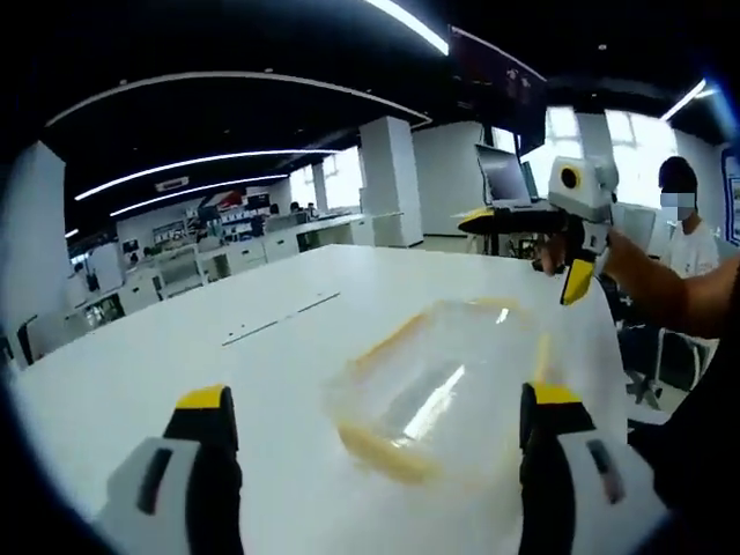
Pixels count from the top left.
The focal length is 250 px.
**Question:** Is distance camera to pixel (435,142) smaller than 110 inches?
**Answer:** no

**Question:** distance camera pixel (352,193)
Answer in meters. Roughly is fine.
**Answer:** The camera is 5.36 meters from pixel (352,193).

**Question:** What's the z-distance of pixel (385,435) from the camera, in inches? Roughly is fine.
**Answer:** Maybe 8 inches.

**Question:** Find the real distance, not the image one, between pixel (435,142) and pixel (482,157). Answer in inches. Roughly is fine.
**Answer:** Best guess: 178 inches.

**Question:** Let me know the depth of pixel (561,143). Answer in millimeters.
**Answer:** 2966 millimeters, roughly.

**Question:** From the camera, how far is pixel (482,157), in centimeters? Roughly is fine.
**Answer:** Close to 73 centimeters.

